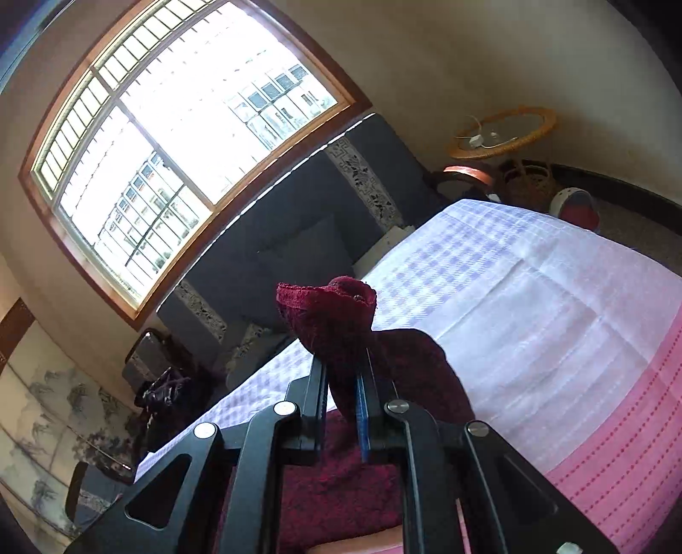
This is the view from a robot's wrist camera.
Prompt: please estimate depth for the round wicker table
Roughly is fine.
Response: 738 millimeters

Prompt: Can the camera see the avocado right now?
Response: No

